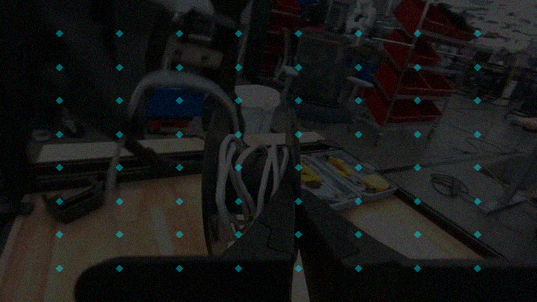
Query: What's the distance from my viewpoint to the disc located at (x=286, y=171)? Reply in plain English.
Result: Depth: 0.12 m.
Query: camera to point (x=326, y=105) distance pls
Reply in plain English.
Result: That's 2.34 m.
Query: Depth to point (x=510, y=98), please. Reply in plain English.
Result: Depth: 4.85 m.
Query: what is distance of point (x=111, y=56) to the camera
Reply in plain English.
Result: 0.12 m or so.
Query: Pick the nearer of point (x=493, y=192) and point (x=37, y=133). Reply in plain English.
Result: Pretty sure it's point (x=37, y=133).
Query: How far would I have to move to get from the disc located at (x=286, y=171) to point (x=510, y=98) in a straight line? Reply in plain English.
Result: I get 6.50 m.
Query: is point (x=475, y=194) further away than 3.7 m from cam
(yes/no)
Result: no
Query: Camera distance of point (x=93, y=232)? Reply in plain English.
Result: It's 0.41 m away.
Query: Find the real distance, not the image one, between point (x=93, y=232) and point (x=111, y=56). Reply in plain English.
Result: 0.39 m or so.
